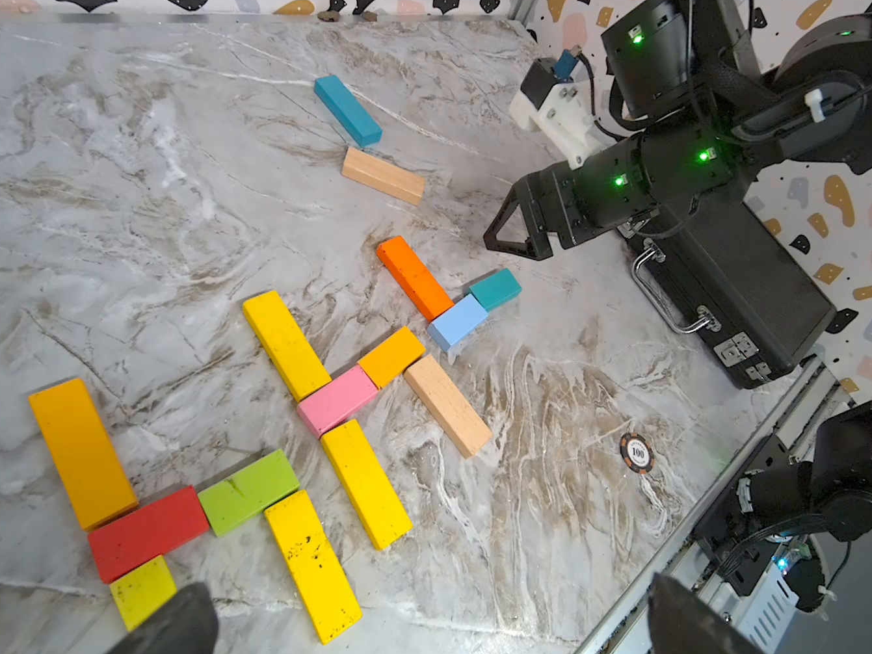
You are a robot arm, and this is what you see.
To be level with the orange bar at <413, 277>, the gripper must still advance 35 cm.
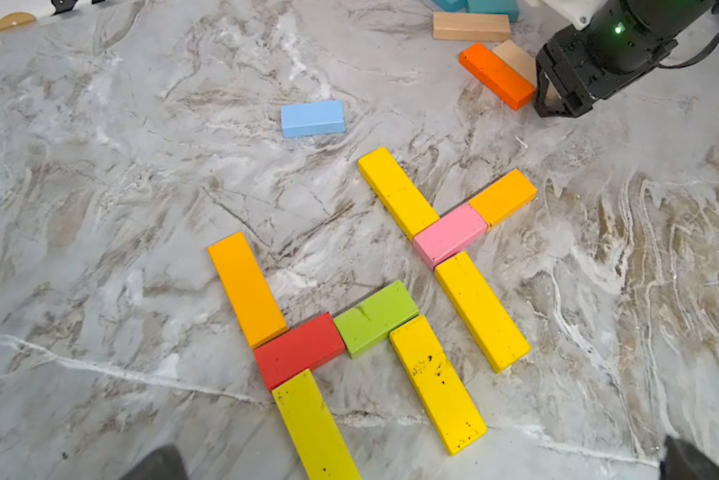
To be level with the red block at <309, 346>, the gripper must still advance 20 cm.
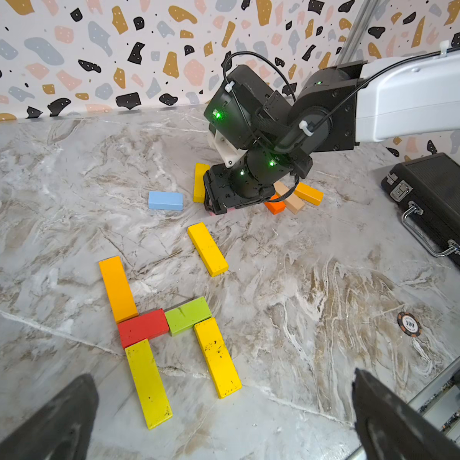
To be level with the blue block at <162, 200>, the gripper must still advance 37 cm.
